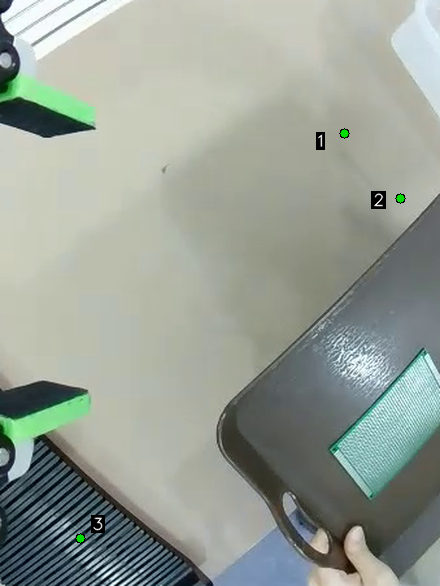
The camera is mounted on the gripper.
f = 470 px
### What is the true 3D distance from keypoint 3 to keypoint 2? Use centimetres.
56.0 cm

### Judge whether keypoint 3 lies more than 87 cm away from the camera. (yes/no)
no

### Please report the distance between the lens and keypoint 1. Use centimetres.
53.5 cm

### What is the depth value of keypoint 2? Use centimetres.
56.1 cm

